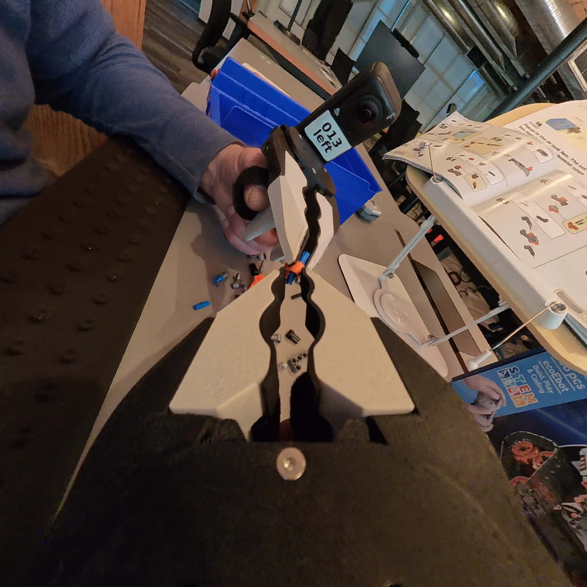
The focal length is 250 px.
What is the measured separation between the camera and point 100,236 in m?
0.205

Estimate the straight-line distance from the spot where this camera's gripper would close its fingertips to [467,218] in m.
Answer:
0.247

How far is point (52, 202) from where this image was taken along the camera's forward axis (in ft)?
0.653

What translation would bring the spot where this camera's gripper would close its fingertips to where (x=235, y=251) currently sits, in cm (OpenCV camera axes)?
(-7.3, -3.8, 15.6)

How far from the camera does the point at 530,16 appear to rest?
343.5 centimetres

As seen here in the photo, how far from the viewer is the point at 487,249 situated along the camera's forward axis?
26.9cm

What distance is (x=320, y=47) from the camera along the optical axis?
264.6 centimetres

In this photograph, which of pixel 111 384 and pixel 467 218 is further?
pixel 467 218

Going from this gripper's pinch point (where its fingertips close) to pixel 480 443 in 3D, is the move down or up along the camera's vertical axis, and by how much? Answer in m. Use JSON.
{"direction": "down", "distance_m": 0.049}

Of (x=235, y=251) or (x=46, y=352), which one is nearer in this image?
(x=46, y=352)

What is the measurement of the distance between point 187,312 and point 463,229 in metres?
0.319

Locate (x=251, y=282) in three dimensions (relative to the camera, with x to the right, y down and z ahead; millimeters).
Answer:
(-50, -14, 293)

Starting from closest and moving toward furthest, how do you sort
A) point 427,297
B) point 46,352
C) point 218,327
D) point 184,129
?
point 218,327
point 46,352
point 184,129
point 427,297

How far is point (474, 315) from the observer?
2.679 meters

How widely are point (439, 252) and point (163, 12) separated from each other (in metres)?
4.816

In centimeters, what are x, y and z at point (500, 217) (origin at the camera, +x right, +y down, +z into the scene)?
(23.2, -8.5, 27.6)

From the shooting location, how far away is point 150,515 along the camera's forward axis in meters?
0.043

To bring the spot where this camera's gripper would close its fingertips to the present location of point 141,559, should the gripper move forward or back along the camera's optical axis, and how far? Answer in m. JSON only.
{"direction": "back", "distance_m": 0.114}

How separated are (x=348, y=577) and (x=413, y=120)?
9.550ft

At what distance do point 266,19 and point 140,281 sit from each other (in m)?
2.588

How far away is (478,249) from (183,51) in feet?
13.518

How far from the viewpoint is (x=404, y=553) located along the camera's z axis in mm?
39

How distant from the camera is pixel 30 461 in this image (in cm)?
12.0

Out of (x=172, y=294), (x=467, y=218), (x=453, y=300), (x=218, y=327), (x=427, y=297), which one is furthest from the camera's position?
(x=453, y=300)

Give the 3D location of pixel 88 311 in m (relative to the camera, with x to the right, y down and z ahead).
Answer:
(-0.141, 0.013, 0.169)

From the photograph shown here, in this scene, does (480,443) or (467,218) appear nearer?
(480,443)
